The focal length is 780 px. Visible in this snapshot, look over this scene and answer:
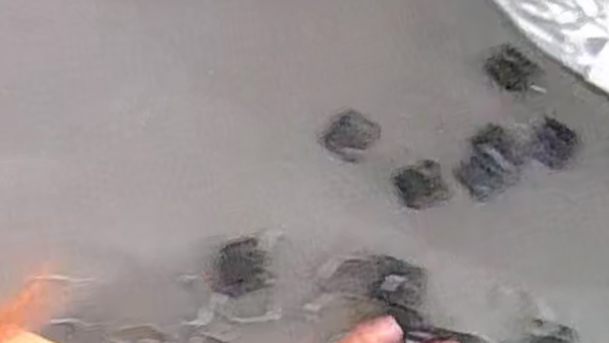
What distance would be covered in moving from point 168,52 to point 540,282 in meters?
0.318

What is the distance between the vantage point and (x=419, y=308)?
1.635ft

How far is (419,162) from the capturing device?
0.543 metres

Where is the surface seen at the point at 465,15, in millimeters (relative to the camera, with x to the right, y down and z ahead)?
(125, -121, 593)

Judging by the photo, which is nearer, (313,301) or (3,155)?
(313,301)

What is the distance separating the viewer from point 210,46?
596mm

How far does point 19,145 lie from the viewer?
56.3 centimetres

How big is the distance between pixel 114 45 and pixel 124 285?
193 millimetres

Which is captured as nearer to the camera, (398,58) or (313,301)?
(313,301)

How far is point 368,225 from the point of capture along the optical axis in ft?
1.720

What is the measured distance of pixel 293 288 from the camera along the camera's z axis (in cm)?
50.4

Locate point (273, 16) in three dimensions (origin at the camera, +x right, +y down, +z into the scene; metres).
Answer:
(-0.024, -0.120, 0.603)

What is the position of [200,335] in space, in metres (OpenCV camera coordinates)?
(-0.064, 0.101, 0.492)

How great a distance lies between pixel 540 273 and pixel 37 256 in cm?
32.8

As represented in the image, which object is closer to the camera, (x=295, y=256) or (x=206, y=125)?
(x=295, y=256)

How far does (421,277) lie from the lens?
0.508m

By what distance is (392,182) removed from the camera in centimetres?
53.9

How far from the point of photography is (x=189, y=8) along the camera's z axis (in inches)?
23.94

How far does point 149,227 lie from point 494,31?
11.51 inches

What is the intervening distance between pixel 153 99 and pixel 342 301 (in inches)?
8.22

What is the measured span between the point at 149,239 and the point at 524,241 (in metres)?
0.250
